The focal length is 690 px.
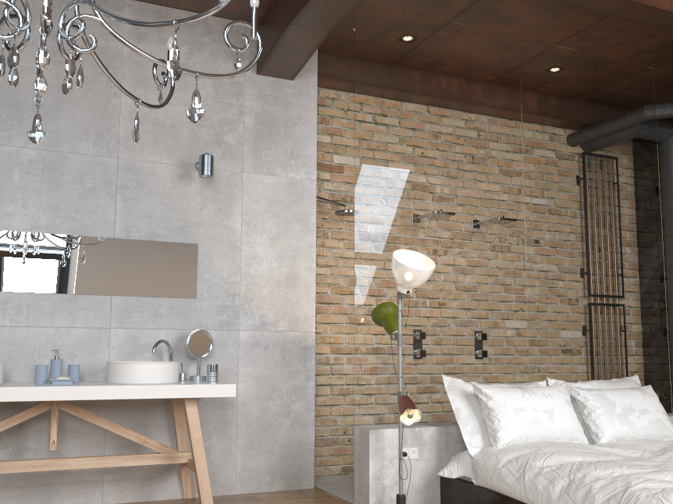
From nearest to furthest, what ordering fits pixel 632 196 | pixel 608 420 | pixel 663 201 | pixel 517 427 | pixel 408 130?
pixel 517 427, pixel 608 420, pixel 408 130, pixel 632 196, pixel 663 201

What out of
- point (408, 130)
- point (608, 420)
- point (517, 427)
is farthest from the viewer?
point (408, 130)

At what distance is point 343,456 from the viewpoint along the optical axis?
5472 mm

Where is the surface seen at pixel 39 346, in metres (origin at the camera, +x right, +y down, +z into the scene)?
(-1.84, 0.58, 4.24)

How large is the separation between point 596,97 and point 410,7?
1.80 metres

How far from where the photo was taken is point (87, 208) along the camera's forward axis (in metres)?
4.46

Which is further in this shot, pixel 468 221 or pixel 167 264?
pixel 468 221

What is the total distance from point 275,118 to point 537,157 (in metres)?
2.00

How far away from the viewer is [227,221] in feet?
15.9

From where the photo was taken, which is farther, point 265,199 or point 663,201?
point 663,201

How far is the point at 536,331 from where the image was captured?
5.09m

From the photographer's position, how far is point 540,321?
201 inches

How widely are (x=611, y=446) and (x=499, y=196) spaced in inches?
74.0

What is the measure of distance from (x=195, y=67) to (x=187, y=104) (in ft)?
0.92

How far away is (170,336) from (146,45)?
2.01 meters

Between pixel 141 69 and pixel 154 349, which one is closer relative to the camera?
pixel 154 349

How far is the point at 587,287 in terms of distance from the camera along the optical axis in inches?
211

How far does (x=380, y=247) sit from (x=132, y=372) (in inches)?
69.6

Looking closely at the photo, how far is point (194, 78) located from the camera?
4.89m

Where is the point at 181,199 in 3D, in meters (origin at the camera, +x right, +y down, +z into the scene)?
(-1.07, -0.36, 4.74)

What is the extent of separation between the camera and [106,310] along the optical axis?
4433 mm

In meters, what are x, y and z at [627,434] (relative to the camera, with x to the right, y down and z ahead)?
(1.86, 1.17, 4.47)

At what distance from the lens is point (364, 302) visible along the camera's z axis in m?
4.52
